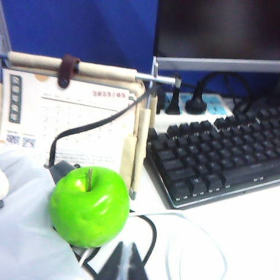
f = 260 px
camera to the spot at pixel x=222, y=199 distance pls
~14.1 in
Checking: how far is the green apple @ x=90, y=205 from my camera right now?
~9.7 in
What depth would a depth sensor at the camera report for the spot at pixel x=255, y=247?
~12.1 in
Let me know the depth of the spot at pixel x=179, y=113.
~18.2 in
The spot at pixel x=60, y=241 or the spot at pixel x=256, y=64: which one is nearer the camera?
the spot at pixel x=60, y=241
Depth estimate for the spot at pixel x=182, y=199, please.
~13.1 in
What's the camera depth reading for the spot at pixel x=214, y=159?
~14.6 in
